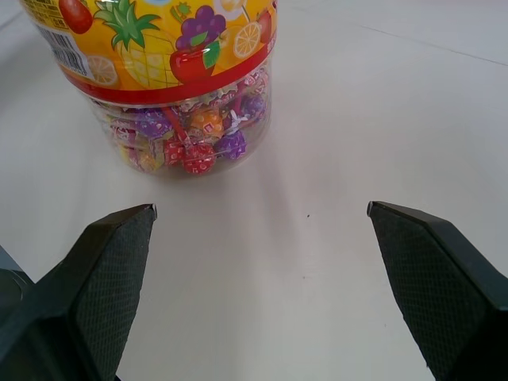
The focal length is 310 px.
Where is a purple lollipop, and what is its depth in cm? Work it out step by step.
Pixel: (151, 123)
Edge pixels: (135, 123), (170, 123)
Span in pixels = 170 - 135 = 35 px
True span ≈ 2.0 cm
Depth = focal length · true span / span in pixels = 310 · 2.0 / 35 = 17.7 cm
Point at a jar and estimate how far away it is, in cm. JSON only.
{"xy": [171, 75], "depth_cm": 15.0}
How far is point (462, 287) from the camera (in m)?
0.061
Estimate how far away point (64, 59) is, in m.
0.152
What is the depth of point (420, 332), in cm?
7.3
